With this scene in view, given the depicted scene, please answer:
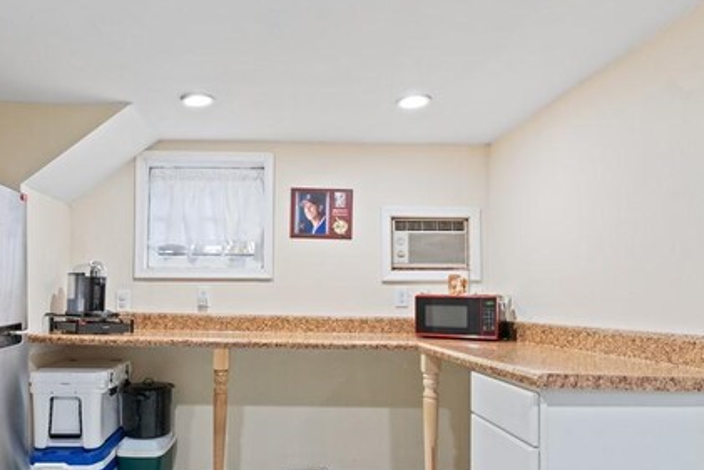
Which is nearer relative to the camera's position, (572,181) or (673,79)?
(673,79)

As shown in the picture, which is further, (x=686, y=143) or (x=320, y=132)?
(x=320, y=132)

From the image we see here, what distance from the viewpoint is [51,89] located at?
221cm

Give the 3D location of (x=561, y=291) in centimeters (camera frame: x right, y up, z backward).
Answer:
(92, -27, -249)

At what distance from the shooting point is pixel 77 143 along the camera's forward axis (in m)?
2.39

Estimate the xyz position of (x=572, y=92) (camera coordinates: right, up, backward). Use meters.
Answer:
(0.92, 0.60, -2.45)

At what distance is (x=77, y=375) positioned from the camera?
7.35ft

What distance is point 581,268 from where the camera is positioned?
2.34 meters

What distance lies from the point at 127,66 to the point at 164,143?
3.29 feet

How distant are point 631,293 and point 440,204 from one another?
1.36 m

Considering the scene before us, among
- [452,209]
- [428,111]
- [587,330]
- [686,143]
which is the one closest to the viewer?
[686,143]

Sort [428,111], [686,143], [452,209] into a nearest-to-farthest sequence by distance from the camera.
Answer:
[686,143] → [428,111] → [452,209]

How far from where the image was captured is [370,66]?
6.92ft

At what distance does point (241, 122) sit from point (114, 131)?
641 millimetres

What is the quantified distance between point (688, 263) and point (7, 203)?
2227 mm

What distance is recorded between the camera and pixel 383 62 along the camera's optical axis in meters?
2.09

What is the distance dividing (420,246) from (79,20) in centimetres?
214

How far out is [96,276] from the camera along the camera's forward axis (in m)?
2.58

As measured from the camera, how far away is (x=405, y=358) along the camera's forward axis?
10.2 ft

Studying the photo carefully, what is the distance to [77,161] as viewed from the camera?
2.50 meters

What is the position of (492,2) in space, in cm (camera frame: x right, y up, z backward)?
(41, 69, -171)

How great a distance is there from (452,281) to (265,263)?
3.47ft

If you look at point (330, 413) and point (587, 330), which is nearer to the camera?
point (587, 330)
